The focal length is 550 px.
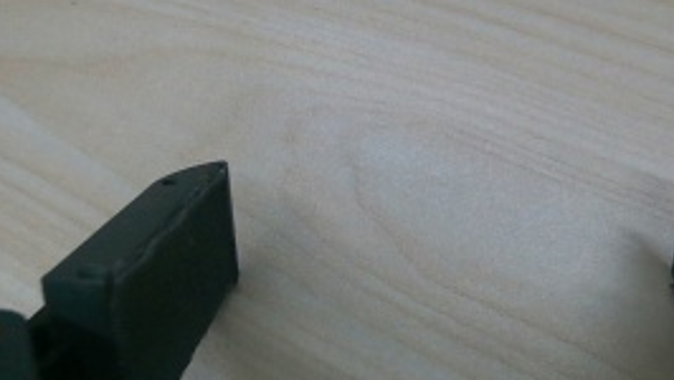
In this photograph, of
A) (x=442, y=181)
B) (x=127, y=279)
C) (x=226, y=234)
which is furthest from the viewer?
(x=442, y=181)

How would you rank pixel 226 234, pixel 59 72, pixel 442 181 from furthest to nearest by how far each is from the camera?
1. pixel 59 72
2. pixel 442 181
3. pixel 226 234

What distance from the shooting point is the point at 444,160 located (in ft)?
0.367

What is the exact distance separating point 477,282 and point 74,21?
0.113 metres

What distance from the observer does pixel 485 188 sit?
10.8cm

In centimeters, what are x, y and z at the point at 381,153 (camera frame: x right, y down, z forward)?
(0.9, -0.8, 11.4)

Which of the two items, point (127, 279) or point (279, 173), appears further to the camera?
point (279, 173)

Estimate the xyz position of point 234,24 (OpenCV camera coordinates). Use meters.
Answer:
(-0.024, -0.040, 0.134)

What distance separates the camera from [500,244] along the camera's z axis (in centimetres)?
10.3

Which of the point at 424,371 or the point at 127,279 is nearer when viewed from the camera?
the point at 127,279

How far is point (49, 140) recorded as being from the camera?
0.408 feet

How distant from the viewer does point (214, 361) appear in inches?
3.95

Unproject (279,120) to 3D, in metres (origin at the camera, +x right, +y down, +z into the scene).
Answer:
(-0.012, -0.015, 0.120)

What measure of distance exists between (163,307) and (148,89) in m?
0.070

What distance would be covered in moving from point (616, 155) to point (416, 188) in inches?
1.67

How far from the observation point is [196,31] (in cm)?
13.4

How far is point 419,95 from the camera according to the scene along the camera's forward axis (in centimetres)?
11.9

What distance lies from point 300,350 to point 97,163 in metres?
0.059

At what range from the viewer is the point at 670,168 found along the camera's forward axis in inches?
4.14

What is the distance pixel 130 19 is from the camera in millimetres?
138

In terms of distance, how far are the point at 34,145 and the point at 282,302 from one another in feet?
0.214

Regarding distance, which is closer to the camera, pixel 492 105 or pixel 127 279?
pixel 127 279

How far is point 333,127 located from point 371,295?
0.121 feet
